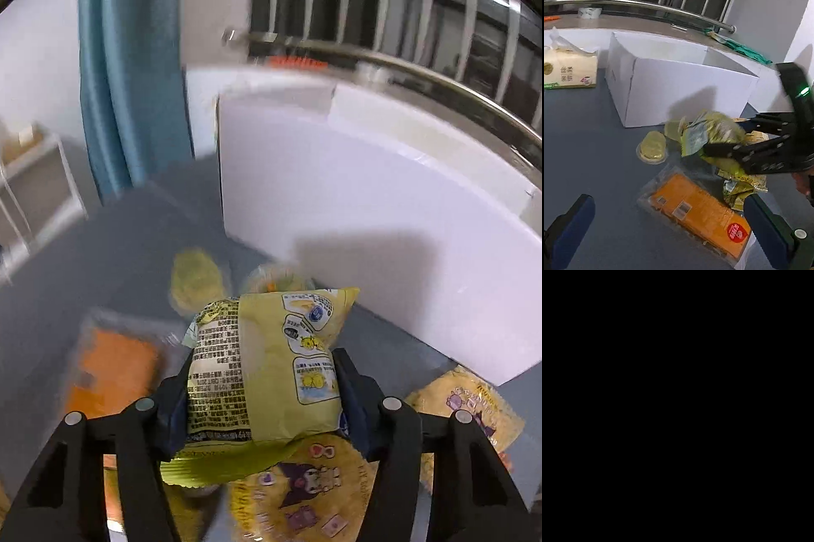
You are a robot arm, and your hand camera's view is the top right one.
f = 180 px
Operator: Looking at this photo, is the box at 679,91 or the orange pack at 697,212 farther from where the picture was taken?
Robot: box
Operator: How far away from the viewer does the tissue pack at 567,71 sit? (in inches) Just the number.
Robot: 11.9
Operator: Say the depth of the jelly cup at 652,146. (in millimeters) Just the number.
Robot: 266
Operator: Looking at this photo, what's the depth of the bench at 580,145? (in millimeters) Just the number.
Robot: 233
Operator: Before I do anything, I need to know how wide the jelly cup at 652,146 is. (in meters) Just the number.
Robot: 0.045
